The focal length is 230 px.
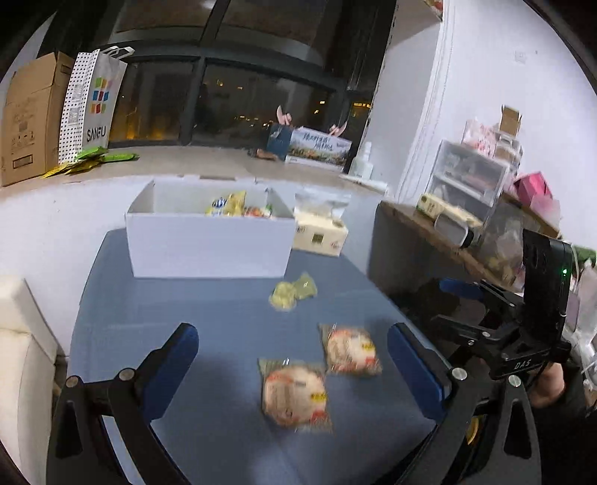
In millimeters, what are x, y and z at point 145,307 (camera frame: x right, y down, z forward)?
(-219, 73, 282)

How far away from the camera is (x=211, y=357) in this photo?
0.829 ft

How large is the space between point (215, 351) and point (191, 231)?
17.4cm

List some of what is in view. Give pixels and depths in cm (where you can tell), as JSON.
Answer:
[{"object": "blue table", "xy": [179, 309], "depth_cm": 30.1}, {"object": "dark desk", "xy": [406, 254], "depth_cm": 104.3}, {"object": "white box", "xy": [209, 246], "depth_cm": 34.1}, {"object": "cardboard box", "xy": [33, 115]}, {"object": "tissue pack", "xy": [320, 234], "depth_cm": 50.8}, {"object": "small yellow-green packet", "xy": [293, 291], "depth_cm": 37.1}]

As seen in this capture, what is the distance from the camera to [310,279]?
38.0 cm

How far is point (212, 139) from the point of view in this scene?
34.75 inches

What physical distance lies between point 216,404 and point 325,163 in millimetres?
936

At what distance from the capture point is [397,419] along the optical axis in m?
0.223

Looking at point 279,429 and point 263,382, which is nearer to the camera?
point 279,429

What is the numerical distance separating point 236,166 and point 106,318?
0.526 m

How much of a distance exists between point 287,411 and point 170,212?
0.470 m

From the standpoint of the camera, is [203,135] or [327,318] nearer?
[327,318]

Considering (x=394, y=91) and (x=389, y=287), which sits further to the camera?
(x=389, y=287)

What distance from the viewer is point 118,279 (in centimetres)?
30.6

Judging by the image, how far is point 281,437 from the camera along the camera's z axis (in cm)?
18.8

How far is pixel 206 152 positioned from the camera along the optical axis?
0.739 meters

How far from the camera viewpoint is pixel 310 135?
812 mm

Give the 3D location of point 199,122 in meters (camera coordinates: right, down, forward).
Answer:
(-0.413, -0.592, 0.807)
